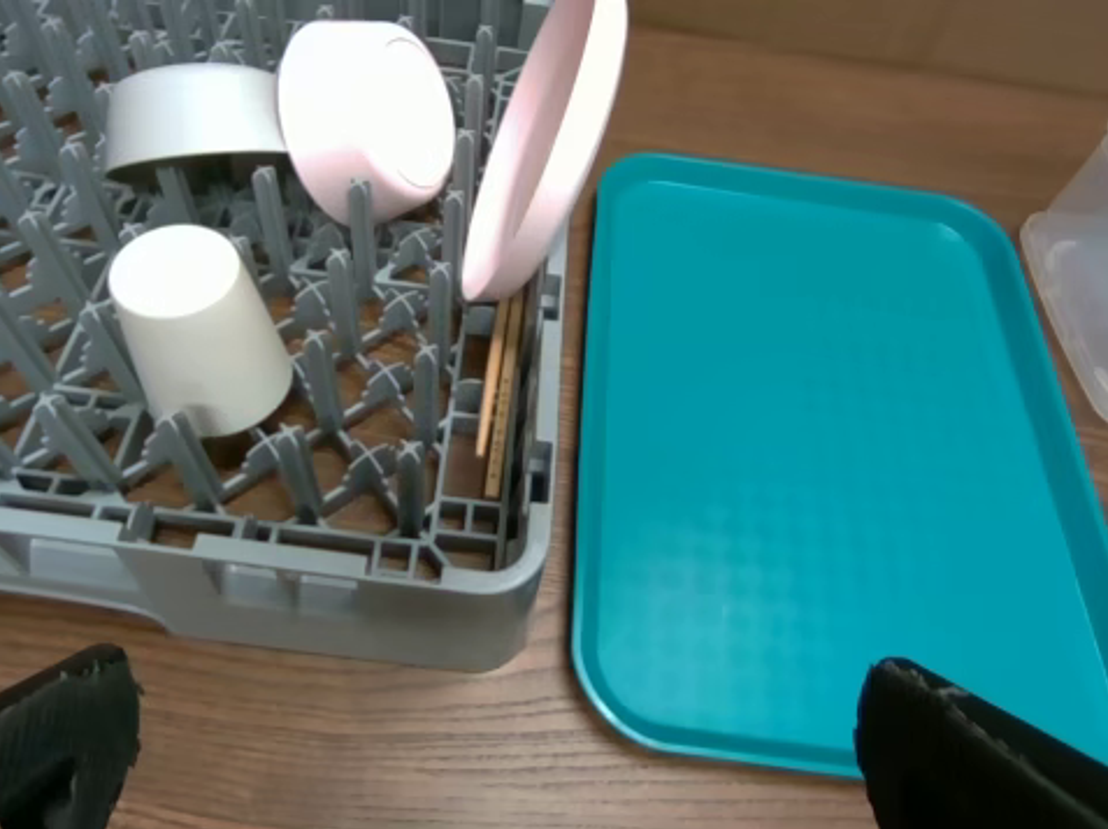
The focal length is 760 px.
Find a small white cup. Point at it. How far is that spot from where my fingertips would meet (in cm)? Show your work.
Where the fingertips would meet: at (494, 687), depth: about 9.5 cm
Small white cup: at (207, 349), depth: about 34.1 cm
Forward = object depth - fingertip depth = 34.1 - 9.5 = 24.6 cm
Right of the fingertips: about -13.3 cm
Down from the fingertips: about -6.6 cm
Straight-line distance = sqrt(forward^2 + right^2 + down^2) = sqrt(24.6^2 + (-13.3)^2 + (-6.6)^2) = 28.7 cm
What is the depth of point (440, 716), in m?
0.357
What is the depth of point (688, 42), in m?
0.663
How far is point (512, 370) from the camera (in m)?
0.432
